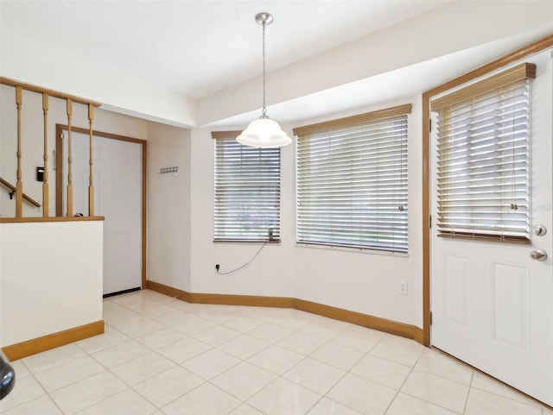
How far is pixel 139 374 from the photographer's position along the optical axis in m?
2.16

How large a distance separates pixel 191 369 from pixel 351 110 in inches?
110

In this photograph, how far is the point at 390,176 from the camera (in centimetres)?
286

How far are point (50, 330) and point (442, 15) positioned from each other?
154 inches

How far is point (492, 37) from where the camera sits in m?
1.83

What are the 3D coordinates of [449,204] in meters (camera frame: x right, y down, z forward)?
(1.42, -0.03, 2.41)

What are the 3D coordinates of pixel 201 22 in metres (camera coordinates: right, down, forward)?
(-0.55, -1.36, 2.17)

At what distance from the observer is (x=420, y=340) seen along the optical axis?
8.70ft

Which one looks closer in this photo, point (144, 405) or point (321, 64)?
point (144, 405)

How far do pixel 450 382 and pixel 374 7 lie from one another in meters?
2.65

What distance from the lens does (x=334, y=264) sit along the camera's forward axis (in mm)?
3236

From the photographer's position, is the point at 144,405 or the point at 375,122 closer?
the point at 144,405

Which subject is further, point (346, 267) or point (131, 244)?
point (131, 244)

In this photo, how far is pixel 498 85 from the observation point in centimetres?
201

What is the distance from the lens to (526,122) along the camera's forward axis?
6.31 feet

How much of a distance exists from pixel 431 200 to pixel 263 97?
1.77 m

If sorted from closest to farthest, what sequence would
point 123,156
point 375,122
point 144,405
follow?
point 144,405 → point 375,122 → point 123,156

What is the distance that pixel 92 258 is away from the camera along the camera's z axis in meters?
2.82

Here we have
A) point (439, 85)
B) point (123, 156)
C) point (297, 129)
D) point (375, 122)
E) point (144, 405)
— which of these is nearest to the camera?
point (144, 405)

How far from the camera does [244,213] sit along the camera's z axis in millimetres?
3727

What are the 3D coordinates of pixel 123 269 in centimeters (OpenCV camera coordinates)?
(-218, 89, 420)

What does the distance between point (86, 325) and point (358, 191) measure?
2.94 meters

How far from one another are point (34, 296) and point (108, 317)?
3.14 ft
